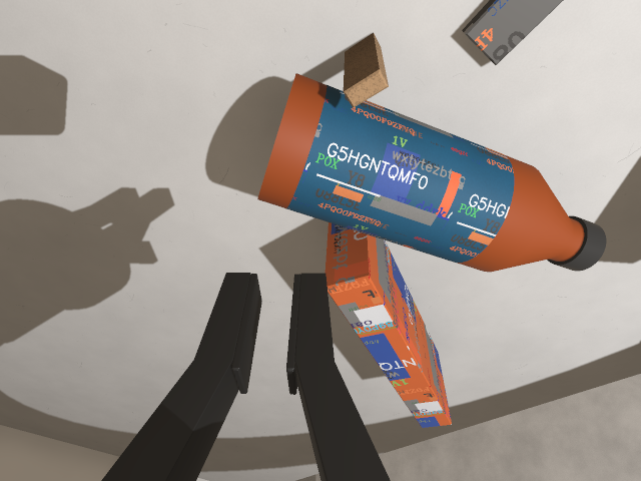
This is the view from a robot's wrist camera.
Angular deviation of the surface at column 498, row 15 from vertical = 90 deg
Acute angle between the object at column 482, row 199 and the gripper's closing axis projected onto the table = 20 deg
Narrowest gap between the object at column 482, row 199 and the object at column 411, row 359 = 0.5 centimeters
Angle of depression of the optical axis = 47 deg
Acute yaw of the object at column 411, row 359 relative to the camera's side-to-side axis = 65 deg
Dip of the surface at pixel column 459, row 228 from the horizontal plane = 8 deg
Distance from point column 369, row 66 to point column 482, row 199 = 7.9 centimeters
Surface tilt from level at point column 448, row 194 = 32 deg
